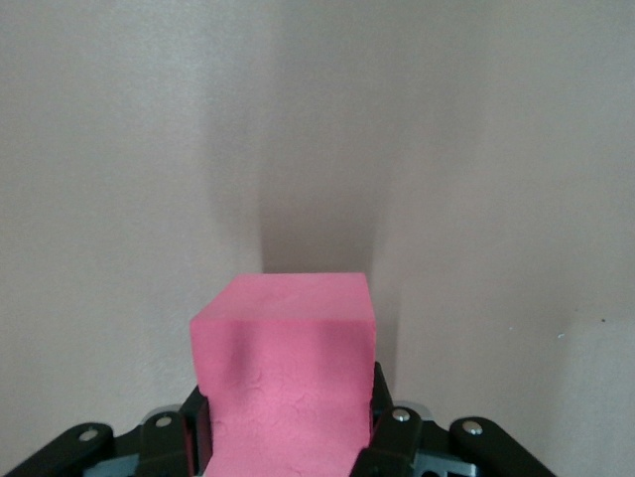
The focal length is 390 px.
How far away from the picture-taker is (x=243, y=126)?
0.202m

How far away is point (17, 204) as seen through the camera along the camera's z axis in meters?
0.197

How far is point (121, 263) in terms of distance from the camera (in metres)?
0.208

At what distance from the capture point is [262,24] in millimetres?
192

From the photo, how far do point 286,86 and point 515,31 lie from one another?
12.8cm

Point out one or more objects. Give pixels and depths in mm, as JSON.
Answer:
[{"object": "red block", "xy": [286, 374], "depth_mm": 120}]

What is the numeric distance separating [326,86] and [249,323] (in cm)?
13.9

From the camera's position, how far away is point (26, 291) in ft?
0.671

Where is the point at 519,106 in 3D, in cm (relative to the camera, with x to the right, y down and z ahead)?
(11.3, -7.5, 21.6)

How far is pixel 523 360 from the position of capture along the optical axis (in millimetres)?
253

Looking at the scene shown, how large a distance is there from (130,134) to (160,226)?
0.161 feet

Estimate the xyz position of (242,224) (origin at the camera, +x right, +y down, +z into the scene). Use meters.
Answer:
(-0.043, -0.009, 0.213)

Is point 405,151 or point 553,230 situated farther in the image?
point 553,230

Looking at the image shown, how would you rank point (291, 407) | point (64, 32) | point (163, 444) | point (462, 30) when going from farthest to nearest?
point (462, 30), point (64, 32), point (291, 407), point (163, 444)

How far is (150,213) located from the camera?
0.205 metres

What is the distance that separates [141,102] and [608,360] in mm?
334

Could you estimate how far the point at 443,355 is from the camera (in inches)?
9.65

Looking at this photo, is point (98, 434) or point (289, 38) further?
point (289, 38)
